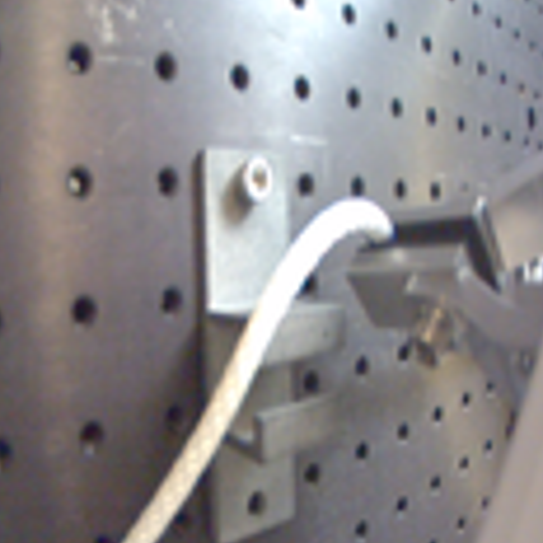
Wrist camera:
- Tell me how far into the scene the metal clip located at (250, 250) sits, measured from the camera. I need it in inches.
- 5.5 in
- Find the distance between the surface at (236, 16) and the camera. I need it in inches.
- 5.5 in
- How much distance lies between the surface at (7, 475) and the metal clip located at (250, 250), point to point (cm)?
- 8.0 cm
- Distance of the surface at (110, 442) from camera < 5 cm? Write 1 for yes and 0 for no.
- 0
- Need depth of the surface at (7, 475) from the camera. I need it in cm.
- 10.3 cm
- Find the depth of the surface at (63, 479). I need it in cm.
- 11.2 cm
